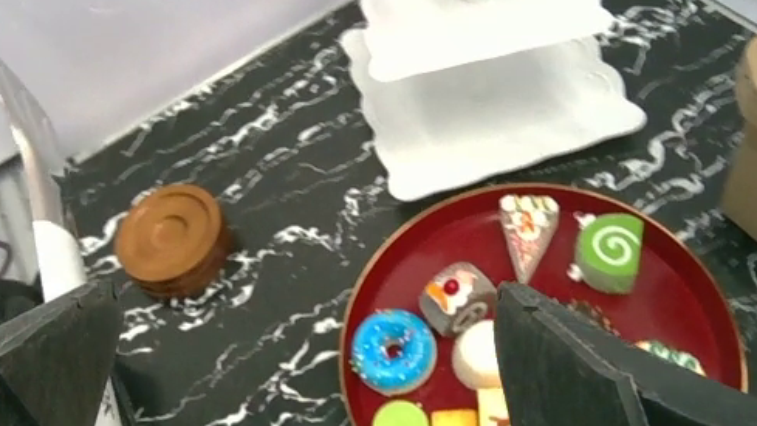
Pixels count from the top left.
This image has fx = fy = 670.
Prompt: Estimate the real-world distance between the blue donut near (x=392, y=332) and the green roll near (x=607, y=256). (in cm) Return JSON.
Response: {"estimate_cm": 18.2}

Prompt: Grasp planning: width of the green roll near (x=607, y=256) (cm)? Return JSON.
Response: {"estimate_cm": 4.8}

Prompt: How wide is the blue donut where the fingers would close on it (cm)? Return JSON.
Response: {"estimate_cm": 6.7}

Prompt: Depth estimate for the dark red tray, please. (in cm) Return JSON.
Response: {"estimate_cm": 61.4}

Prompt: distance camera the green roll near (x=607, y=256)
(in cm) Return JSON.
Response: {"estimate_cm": 53.2}

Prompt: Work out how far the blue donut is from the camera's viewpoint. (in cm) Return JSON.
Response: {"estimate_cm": 54.7}

